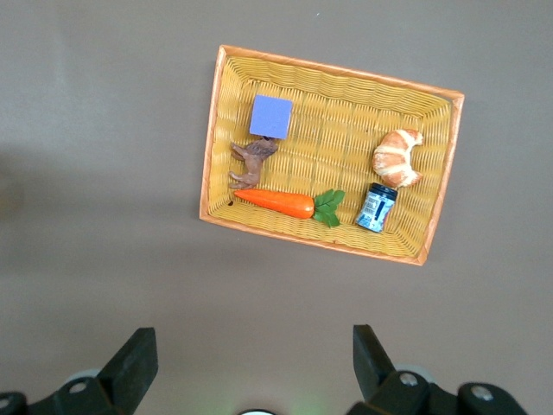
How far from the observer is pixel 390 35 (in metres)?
0.560

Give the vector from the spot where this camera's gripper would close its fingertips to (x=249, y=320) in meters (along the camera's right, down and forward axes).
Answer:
(-0.046, 0.156, 0.481)

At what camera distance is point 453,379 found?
649 mm

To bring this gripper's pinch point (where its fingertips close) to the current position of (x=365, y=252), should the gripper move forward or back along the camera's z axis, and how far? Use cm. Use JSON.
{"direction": "forward", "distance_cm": 39.8}

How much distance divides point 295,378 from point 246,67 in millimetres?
583

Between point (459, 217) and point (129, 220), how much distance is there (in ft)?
1.995

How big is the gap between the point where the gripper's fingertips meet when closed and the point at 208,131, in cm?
42.0

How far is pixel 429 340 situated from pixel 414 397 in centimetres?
63.0

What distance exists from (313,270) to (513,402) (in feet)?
1.760

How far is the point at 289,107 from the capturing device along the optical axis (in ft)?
1.718

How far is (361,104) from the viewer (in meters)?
0.575

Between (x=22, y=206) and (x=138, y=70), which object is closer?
(x=138, y=70)

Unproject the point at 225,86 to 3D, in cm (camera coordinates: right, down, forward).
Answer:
(-8.4, -19.6, 53.7)

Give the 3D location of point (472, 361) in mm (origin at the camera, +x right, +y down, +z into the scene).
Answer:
(376, 297, 642)

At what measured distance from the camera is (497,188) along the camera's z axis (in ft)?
1.940

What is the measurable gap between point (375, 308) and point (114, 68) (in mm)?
646

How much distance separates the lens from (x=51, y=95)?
23.50 inches

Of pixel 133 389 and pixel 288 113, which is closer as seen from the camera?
pixel 133 389

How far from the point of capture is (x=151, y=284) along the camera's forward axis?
643mm

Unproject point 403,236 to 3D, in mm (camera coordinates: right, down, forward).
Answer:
(222, 49, 595)

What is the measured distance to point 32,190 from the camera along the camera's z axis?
624mm

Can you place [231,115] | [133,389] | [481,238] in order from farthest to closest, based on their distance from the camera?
[481,238] → [231,115] → [133,389]

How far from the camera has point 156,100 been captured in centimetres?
59.1

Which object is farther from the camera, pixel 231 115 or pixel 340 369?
pixel 340 369

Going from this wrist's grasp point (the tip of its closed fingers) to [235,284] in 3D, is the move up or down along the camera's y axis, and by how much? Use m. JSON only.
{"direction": "down", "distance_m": 0.085}

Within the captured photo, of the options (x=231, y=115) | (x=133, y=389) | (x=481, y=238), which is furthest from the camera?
(x=481, y=238)

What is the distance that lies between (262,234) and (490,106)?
450mm
